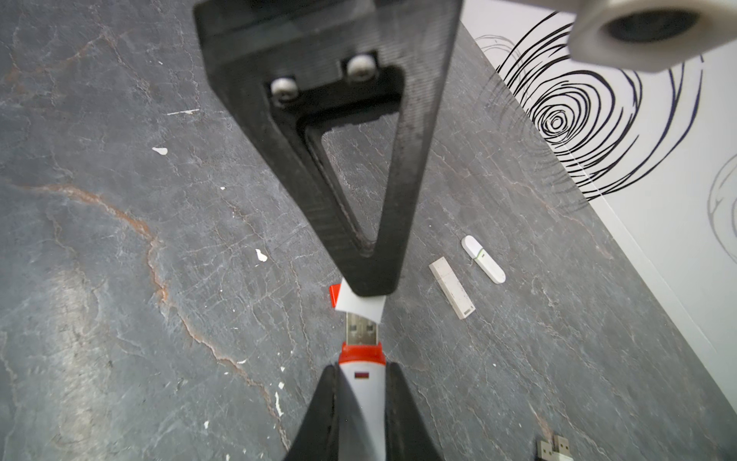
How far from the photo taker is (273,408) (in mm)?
169

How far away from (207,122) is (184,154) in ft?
0.130

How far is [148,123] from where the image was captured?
21.8 centimetres

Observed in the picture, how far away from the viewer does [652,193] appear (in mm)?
403

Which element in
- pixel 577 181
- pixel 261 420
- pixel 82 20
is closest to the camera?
pixel 261 420

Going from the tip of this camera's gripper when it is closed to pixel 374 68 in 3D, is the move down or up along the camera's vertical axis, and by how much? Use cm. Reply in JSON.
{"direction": "up", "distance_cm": 8.8}

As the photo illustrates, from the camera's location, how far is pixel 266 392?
0.564 feet

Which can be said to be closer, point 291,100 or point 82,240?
point 291,100

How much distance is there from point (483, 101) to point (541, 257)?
0.265 metres

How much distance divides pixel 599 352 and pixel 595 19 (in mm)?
362

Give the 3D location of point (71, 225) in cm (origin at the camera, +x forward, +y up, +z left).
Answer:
(17.1, 0.2, 19.3)

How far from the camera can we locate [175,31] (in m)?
0.269

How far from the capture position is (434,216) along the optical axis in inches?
11.51

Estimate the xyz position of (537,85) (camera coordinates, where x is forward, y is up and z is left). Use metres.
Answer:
(0.498, 0.259, -0.341)

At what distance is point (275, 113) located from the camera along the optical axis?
0.073 m

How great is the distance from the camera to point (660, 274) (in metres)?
0.410

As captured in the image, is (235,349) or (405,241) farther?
(235,349)

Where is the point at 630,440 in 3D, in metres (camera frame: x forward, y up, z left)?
(0.261, -0.200, -0.273)

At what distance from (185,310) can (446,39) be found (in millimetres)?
202

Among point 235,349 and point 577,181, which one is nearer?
point 235,349

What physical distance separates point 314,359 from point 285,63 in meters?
0.179

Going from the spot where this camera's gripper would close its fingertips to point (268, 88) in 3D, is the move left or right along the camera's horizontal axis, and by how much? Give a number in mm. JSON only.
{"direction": "left", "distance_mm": 26}

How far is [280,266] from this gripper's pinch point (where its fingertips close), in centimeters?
13.3

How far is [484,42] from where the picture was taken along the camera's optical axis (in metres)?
0.560

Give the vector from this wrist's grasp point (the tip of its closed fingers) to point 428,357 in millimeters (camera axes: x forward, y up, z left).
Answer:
(126, -52, -58)

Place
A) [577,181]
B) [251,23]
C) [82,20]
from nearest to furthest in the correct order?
[251,23] → [82,20] → [577,181]

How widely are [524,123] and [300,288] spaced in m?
0.485
